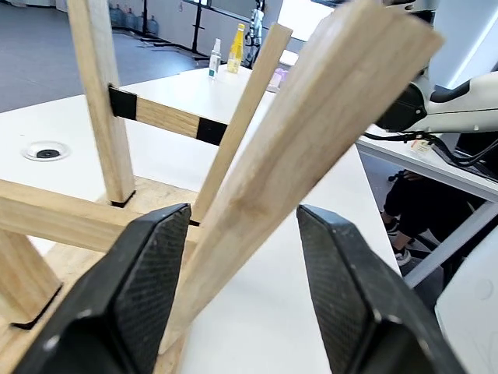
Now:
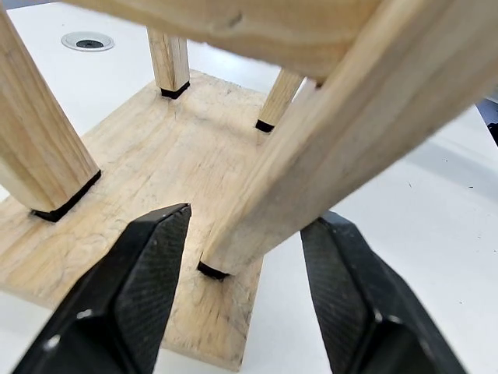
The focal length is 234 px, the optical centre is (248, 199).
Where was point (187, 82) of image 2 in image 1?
[134, 191]
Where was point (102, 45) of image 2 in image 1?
[59, 154]
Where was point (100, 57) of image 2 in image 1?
[58, 164]
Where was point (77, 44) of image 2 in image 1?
[37, 155]
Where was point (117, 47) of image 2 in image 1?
[72, 155]
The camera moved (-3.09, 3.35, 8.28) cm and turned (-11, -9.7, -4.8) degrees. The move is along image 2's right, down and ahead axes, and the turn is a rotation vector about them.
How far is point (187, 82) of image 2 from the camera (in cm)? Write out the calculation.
Same point in image 1: (134, 191)
Lens distortion: small
Without the rotation = (134, 191) rotated by (11, 9.7, 4.8) degrees = (180, 139)
Disparity in y = 139 − 82 = 57 px
Pixels from centre = 139 − 199 = -60 px
Depth = (focal length × move down − pixels from centre × move ahead) / disparity = (234 × 3.35 − (-60) × 8.28) / 57 = (783.9 − (-496.8)) / 57 = 1280.7 / 57 = 22.5 cm
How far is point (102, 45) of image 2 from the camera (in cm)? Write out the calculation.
Same point in image 1: (59, 154)
Lens distortion: small
Without the rotation = (59, 154) rotated by (11, 9.7, 4.8) degrees = (114, 99)
Disparity in y = 99 − 45 = 54 px
Pixels from centre = 99 − 199 = -100 px
Depth = (focal length × move down − pixels from centre × move ahead) / disparity = (234 × 3.35 − (-100) × 8.28) / 54 = (783.9 − (-828)) / 54 = 1611.9 / 54 = 29.9 cm
